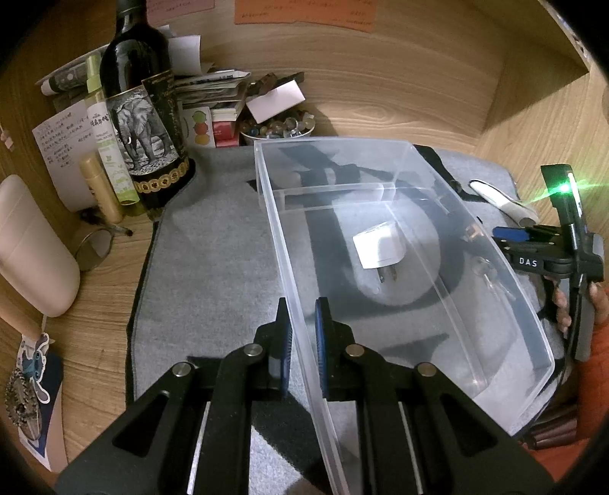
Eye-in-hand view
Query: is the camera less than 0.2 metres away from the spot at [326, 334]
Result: Yep.
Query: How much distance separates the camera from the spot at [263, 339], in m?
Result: 0.083 metres.
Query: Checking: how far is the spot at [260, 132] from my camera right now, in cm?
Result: 26.6 centimetres.
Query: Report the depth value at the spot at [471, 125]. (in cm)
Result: 35.9 centimetres.
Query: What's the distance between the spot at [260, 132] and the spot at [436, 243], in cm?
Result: 24.0 centimetres.
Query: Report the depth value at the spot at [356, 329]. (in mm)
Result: 164 millimetres.
